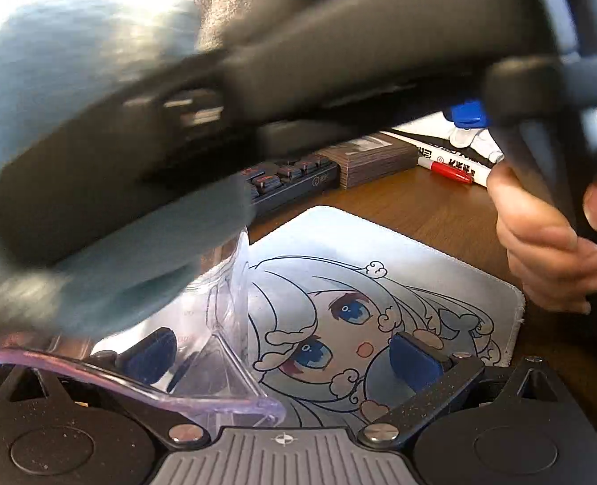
1. How far is the point at <417, 282> from where the picture was taken, in centimeters? Digits only.
20.1
2. Guess how far the red marker at pixel <447, 170> is from the lens. I need it in centimeters. Digits only.
32.8
3. Depth ordering question: the point at <255, 269> in front of the point at <243, 382> relative to the camera? Yes or no?
No.
